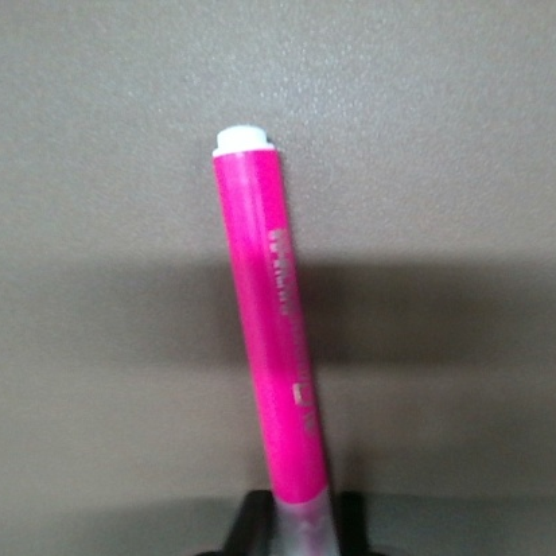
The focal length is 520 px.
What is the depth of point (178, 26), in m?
0.122
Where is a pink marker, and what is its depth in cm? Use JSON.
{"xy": [245, 158], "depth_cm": 11.9}
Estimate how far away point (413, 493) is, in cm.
15.2
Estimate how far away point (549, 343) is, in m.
0.141
